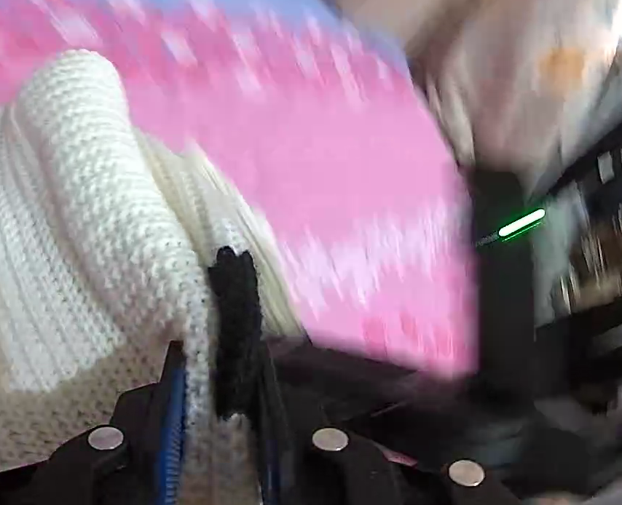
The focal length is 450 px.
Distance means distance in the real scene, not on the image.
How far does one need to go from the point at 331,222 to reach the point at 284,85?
154 millimetres

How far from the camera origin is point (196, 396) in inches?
4.24

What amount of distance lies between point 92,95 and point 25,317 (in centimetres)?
8.2

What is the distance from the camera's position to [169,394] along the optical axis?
0.089 metres

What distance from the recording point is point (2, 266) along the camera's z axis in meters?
0.128

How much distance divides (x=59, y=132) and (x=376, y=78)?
1.753 feet

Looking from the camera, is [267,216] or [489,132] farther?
[489,132]

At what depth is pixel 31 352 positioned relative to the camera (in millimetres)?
120

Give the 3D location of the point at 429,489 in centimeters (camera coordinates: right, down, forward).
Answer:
(2.5, 4.5, 7.5)

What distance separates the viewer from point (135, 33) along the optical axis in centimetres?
31.6

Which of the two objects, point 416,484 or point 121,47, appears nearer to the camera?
point 416,484

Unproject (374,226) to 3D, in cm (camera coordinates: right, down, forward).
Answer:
(6.1, -2.4, 42.5)

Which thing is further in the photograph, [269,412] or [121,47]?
[121,47]

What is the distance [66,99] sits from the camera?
13.3cm

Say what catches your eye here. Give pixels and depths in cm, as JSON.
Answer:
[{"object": "white knit garment", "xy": [45, 230], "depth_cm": 13.3}]

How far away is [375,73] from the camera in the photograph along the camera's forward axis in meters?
0.593

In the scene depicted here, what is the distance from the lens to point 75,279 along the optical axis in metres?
0.127

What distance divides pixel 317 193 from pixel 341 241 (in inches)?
1.85
